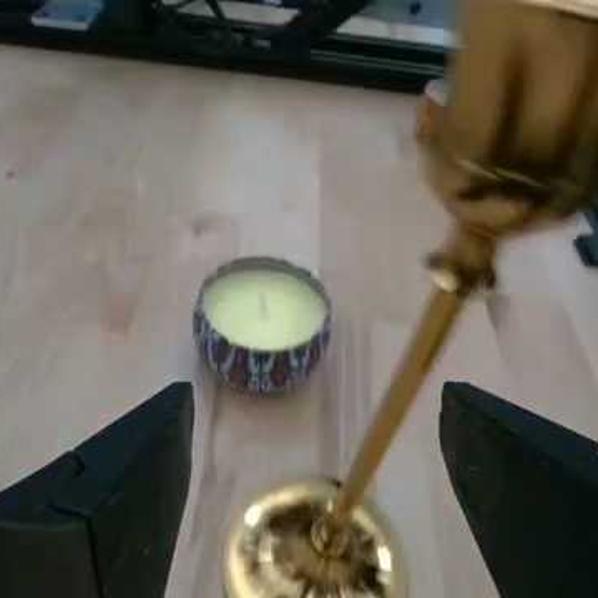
distance from camera to the white candle at (266, 309) = 0.241 m
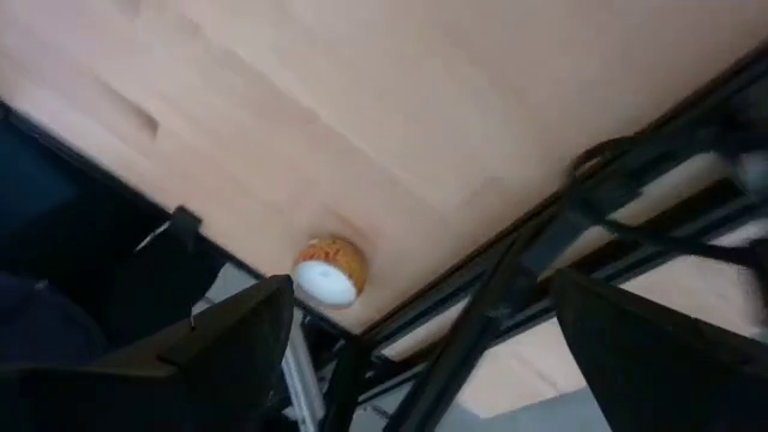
distance from camera to the small orange-patterned cup at (331, 264) = 0.303 m
